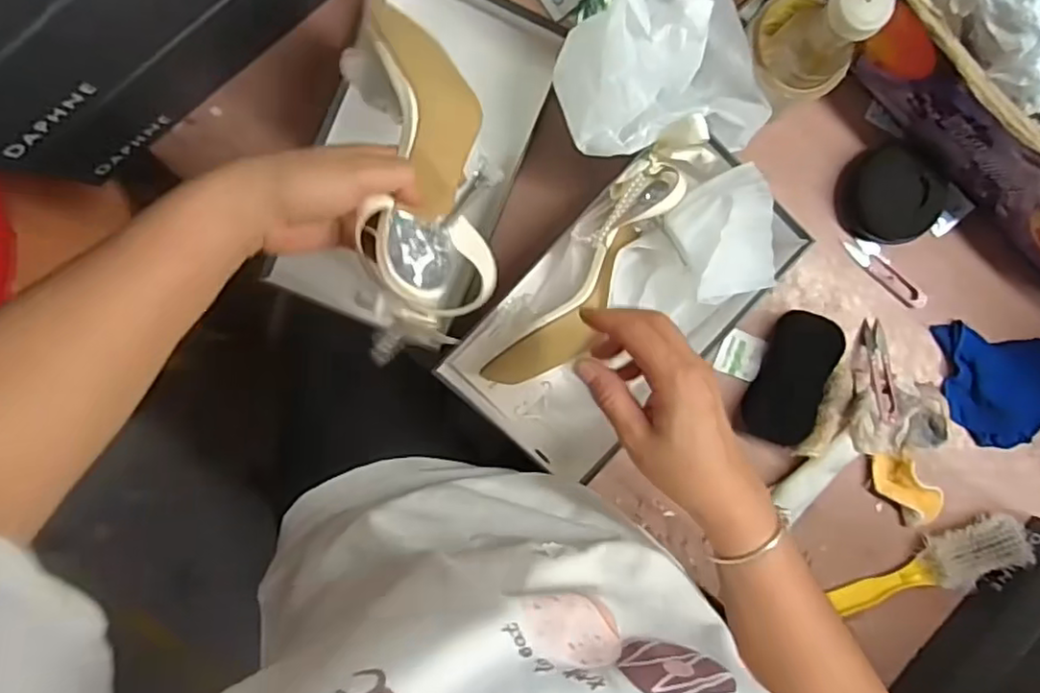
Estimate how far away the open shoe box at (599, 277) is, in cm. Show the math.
Opposite edges: (754, 168), (504, 436)
Real size ≈ 31.9 cm
Size in pixels = √((754 − 504)² + (436 − 168)²) = 367 px
Focal length ≈ 650 px
Depth = focal length × real size ÷ size in pixels = 650 × 31.9 ÷ 367 = 56.5 cm
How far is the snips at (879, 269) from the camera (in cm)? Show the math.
Opposite edges: (847, 238), (924, 306)
Real size ≈ 10.2 cm
Size in pixels = √((924 − 847)² + (306 − 238)²) = 103 px
Depth = focal length × real size ÷ size in pixels = 650 × 10.2 ÷ 103 = 64.4 cm
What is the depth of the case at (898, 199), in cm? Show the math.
Opposite edges: (834, 192), (948, 192)
Real size ≈ 10.9 cm
Size in pixels = 948 − 834 = 114 px
Depth = focal length × real size ÷ size in pixels = 650 × 10.9 ÷ 114 = 62.1 cm
